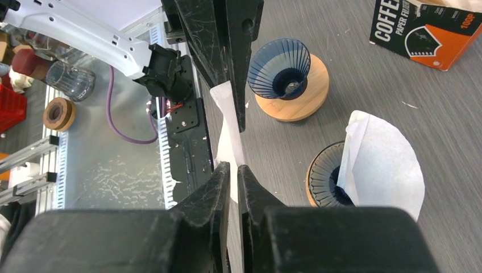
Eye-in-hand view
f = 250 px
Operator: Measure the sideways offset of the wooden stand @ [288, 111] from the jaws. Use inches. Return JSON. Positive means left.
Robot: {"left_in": -3}
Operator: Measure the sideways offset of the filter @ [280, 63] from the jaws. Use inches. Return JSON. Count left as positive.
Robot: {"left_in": -3}
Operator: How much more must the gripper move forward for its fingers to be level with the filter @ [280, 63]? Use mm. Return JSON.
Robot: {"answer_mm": 263}
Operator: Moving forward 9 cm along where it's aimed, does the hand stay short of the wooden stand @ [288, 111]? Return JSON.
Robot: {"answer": true}
